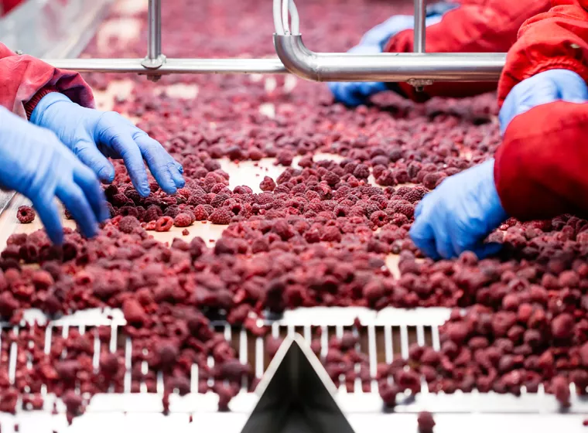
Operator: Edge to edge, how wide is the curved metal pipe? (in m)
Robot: About 0.037m, judging by the image.
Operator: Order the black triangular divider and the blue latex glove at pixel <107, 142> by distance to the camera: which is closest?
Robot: Going with the black triangular divider.
